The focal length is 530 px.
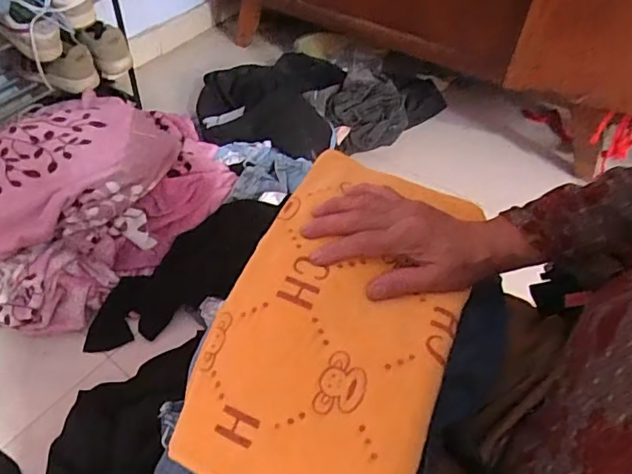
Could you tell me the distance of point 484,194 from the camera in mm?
1406

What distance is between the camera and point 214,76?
1.469 m

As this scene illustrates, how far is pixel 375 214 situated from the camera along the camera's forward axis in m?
0.483

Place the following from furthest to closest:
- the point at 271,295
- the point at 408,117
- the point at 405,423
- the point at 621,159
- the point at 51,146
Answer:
the point at 408,117 > the point at 621,159 > the point at 51,146 > the point at 271,295 > the point at 405,423

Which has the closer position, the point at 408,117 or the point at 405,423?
the point at 405,423

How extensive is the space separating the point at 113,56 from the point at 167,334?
72.2cm

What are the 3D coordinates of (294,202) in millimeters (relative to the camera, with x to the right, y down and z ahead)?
(-23, -33, 517)

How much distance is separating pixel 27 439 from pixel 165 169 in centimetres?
53.8

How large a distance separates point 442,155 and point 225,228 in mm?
653

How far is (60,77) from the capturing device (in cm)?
117.6

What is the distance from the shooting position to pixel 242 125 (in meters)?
1.322

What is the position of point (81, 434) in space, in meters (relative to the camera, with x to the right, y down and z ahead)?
(-0.345, 0.290, 0.739)

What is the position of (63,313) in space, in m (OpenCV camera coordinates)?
(-0.483, 0.147, 0.954)

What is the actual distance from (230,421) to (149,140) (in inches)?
29.28

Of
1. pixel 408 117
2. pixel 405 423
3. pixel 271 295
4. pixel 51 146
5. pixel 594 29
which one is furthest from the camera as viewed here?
pixel 408 117

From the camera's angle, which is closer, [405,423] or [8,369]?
[405,423]

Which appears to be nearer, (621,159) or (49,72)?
(49,72)

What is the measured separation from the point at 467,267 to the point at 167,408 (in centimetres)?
29.7

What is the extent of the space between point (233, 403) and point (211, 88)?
1.177m

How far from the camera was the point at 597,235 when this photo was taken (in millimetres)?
462

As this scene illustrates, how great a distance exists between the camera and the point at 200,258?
107.1cm

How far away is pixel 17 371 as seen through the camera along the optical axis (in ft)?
3.130

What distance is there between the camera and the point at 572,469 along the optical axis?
0.329 m
